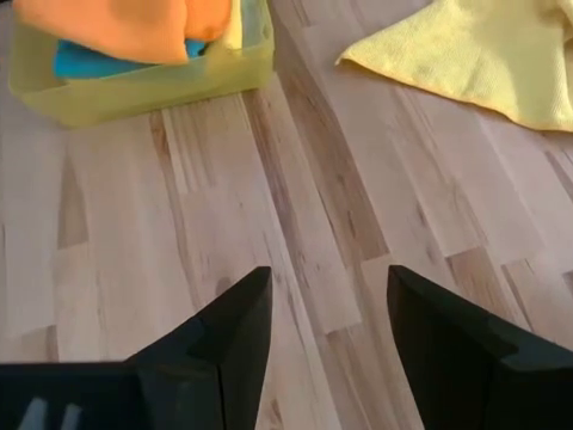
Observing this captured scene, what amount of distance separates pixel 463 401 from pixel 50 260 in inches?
15.71

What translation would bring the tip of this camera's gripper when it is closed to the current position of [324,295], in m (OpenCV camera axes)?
(0.020, 0.052, 0.232)

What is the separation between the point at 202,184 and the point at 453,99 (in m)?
0.274

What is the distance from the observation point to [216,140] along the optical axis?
0.404 m

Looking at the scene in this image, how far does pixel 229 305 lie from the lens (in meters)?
0.079

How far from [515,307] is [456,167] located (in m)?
0.138

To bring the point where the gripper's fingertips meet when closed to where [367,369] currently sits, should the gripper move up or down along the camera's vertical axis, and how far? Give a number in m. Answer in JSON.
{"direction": "down", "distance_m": 0.109}

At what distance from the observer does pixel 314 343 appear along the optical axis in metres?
0.328

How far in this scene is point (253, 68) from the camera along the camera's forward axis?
0.393 meters

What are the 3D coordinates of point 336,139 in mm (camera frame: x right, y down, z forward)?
(51, -77, 394)

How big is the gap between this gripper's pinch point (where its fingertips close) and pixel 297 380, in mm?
241

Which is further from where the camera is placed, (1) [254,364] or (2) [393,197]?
(2) [393,197]

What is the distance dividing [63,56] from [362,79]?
29.7cm

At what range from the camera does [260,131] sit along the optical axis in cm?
40.4

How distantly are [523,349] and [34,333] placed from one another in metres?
0.400

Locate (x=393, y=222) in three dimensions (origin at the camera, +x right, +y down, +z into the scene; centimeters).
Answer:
(10.0, 0.7, 35.9)

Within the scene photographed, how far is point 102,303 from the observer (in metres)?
0.354

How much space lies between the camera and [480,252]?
0.343 meters

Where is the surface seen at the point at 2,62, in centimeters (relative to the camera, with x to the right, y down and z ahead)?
(-33.6, -18.1, 46.4)

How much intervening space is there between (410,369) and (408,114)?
13.91 inches

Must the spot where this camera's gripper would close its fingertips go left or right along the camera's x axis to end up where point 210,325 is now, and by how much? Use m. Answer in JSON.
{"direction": "left", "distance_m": 0.027}

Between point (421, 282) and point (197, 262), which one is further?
point (197, 262)

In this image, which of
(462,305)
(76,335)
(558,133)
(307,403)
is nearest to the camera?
(462,305)

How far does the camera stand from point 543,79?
388 millimetres

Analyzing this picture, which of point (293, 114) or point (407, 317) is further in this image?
point (293, 114)

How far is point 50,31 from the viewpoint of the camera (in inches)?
13.61

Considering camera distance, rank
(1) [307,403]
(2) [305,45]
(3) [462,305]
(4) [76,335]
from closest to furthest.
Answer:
1. (3) [462,305]
2. (1) [307,403]
3. (4) [76,335]
4. (2) [305,45]
